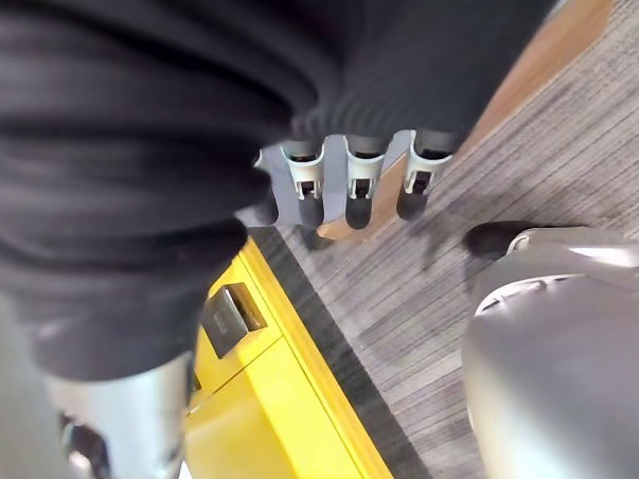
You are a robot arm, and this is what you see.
Prompt: quick q: pixel (454, 41) under 100mm from the cam?
A. Yes B. No
Response: A

Prompt: quick q: pixel (211, 169) under 23mm from the cam?
A. No B. Yes
Response: A

Prompt: quick q: pixel (35, 256) under 60mm from the cam?
A. No B. Yes
Response: B

Prompt: quick q: pixel (480, 206) under 800mm from the cam?
A. No B. Yes
Response: B

Prompt: quick q: pixel (602, 28) under 900mm from the cam?
A. Yes B. No
Response: A

Prompt: quick q: pixel (496, 106) under 300mm from the cam?
A. No B. Yes
Response: A

Prompt: Report the point-to-point distance between pixel (496, 106) and pixel (602, 28).
A. 180mm B. 127mm
Response: A

Prompt: I want to know how far pixel (591, 443) is from the camera.
A. 225mm B. 108mm C. 968mm D. 466mm
Response: B

